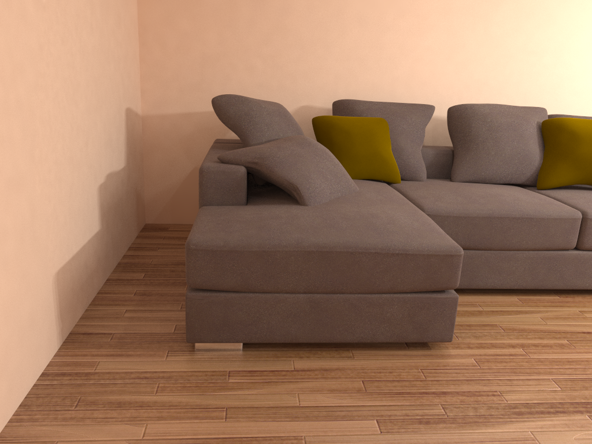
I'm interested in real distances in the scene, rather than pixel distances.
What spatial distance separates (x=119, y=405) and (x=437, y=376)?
52.7 inches

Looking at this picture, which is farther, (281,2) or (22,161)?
(281,2)

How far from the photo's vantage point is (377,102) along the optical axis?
390 centimetres

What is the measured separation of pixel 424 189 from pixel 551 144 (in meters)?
1.07

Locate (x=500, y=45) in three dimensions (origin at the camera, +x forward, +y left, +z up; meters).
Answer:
(4.15, -1.66, 1.43)

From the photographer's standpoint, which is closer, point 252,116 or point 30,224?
point 30,224

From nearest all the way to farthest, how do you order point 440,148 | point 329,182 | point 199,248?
point 199,248 < point 329,182 < point 440,148

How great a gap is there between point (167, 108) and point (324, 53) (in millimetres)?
1313

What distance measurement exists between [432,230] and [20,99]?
1871mm

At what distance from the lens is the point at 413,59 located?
412 cm

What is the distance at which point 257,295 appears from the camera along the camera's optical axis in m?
2.31

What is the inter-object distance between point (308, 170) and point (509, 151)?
66.2 inches

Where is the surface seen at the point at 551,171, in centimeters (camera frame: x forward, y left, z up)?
(358, -178, 35)

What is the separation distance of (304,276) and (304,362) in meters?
0.40

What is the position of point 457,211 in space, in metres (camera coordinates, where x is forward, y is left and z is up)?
(2.96, -0.93, 0.06)

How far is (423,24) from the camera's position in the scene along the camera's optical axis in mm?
4048

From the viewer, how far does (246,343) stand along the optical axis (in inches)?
97.5

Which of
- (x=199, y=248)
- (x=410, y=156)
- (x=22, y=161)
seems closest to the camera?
(x=22, y=161)

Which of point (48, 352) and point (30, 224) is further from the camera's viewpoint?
point (48, 352)

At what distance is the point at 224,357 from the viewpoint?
234cm

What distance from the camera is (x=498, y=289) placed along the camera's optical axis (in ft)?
10.7

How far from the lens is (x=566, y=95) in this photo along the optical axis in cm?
430

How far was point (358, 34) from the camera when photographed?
4.03m
